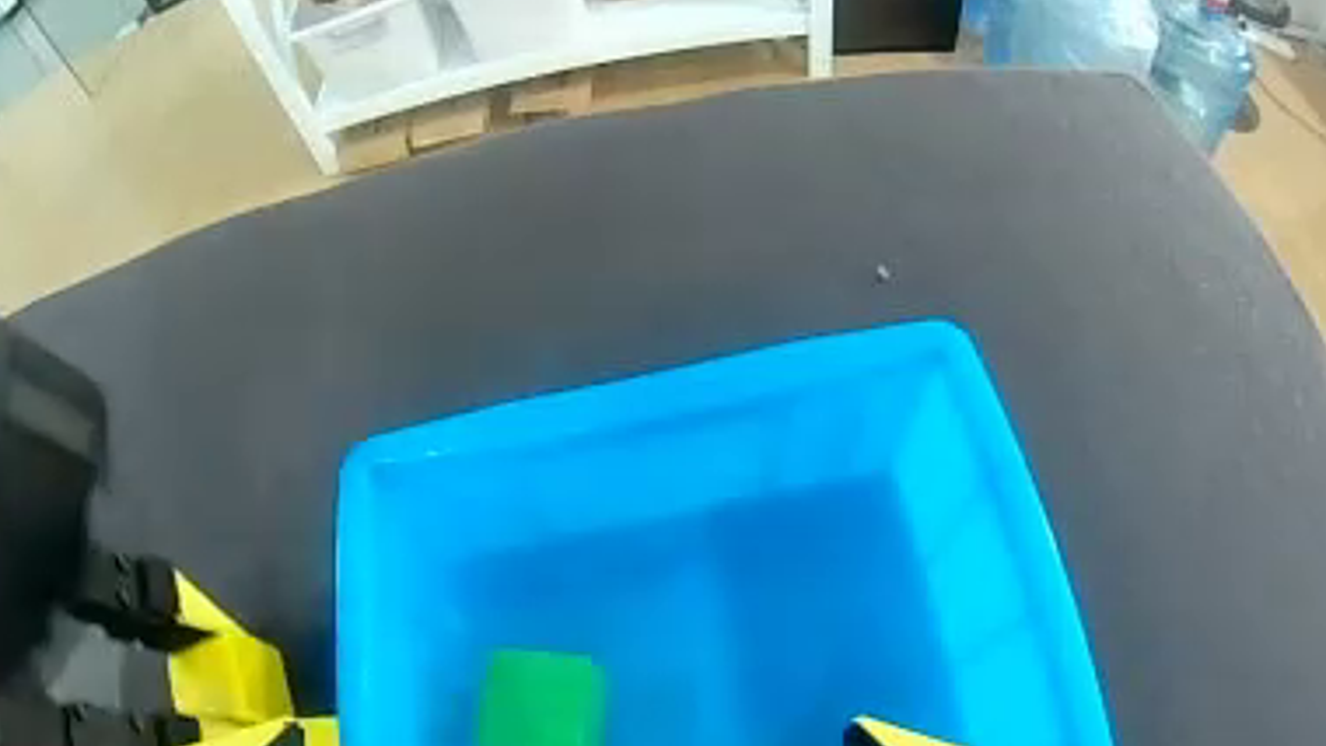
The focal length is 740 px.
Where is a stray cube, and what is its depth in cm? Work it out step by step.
Position in the image: (544, 709)
Edges: (480, 697), (601, 715)
Size in the image = sqrt((601 - 480)^2 + (715 - 697)^2) = 122 px
Physical size: about 3.3 cm
Distance = focal length * physical size / size in the image = 740 * 3.3 / 122 = 20.0 cm
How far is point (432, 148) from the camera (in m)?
1.46
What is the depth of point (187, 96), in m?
1.93
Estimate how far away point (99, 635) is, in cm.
26.6
